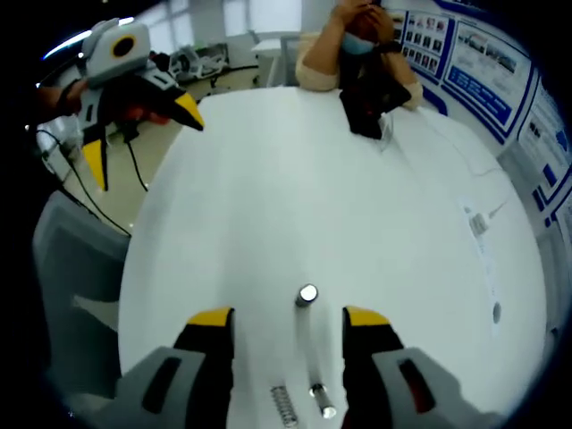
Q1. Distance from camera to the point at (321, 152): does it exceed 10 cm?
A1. Yes.

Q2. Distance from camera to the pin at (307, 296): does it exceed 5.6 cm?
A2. Yes.

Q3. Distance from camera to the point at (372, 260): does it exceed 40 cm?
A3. No.

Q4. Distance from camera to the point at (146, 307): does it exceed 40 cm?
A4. No.

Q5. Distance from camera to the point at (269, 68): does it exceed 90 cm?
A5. Yes.

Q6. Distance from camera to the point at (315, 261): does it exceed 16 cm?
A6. Yes.

